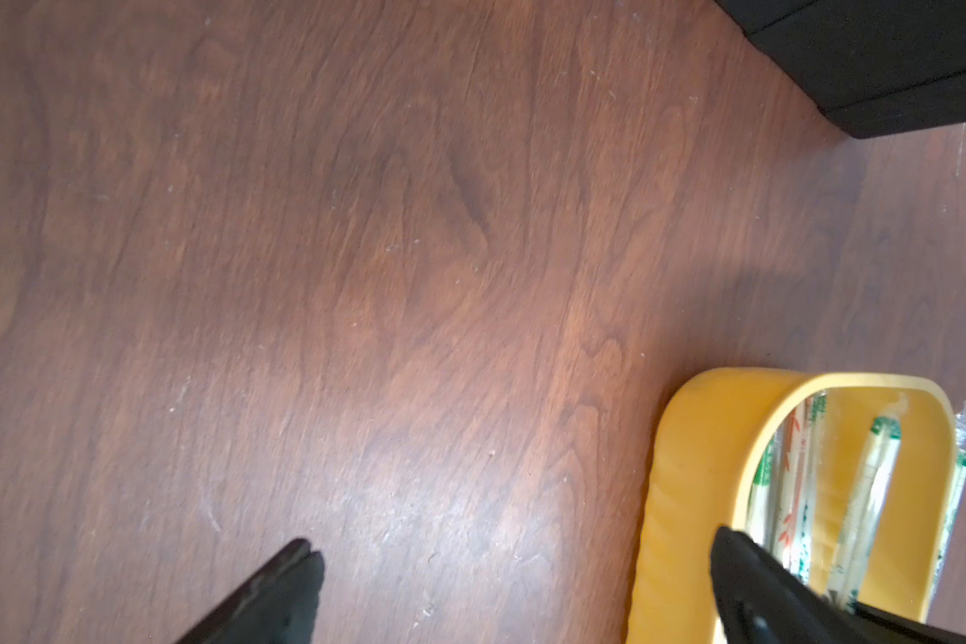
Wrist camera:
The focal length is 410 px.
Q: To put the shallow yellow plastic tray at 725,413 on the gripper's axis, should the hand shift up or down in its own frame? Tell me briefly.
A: Shift down.
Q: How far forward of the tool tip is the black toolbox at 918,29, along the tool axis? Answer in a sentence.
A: To be level with the black toolbox at 918,29, the gripper must still advance 13.9 cm.
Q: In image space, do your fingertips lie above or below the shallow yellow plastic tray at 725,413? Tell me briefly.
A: In the picture, the fingertips are below the shallow yellow plastic tray at 725,413.
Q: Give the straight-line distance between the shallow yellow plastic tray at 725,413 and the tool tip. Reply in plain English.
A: Straight-line range from the fingertips to the shallow yellow plastic tray at 725,413: 12.7 cm.
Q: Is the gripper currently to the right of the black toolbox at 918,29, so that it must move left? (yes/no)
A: no
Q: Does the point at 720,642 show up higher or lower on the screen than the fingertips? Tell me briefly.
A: The point at 720,642 is lower in the shot.
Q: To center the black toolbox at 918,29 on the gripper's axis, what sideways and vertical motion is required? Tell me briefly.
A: The gripper should go 16.4 cm right and 10.7 cm up.
